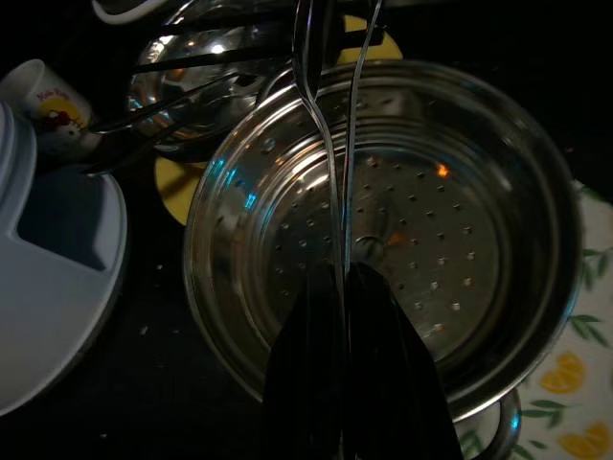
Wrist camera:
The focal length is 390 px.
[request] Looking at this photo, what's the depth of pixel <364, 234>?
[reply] 10.3 inches
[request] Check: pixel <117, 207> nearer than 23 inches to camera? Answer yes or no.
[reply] yes
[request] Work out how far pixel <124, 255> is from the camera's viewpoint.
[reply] 12.7 inches
